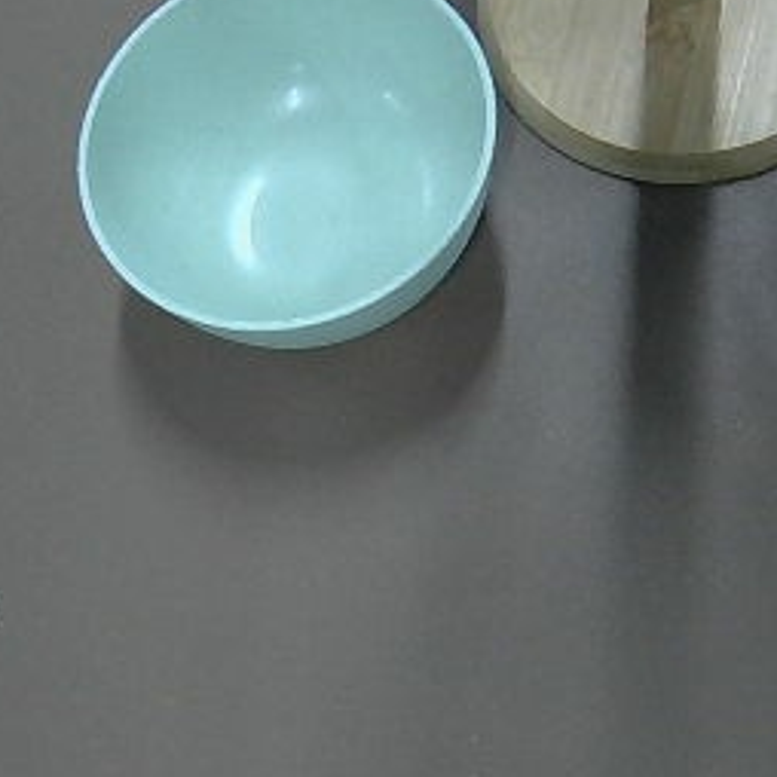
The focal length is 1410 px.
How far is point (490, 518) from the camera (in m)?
0.46
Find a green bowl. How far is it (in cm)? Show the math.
Location: (286, 142)
Endpoints: (81, 149), (494, 149)
Apparent size = 494 - 81 = 413 px
Actual size: about 13.2 cm
Depth = focal length * actual size / apparent size = 1410 * 13.2 / 413 = 45.1 cm
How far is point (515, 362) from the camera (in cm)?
47.4
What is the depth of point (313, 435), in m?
0.48
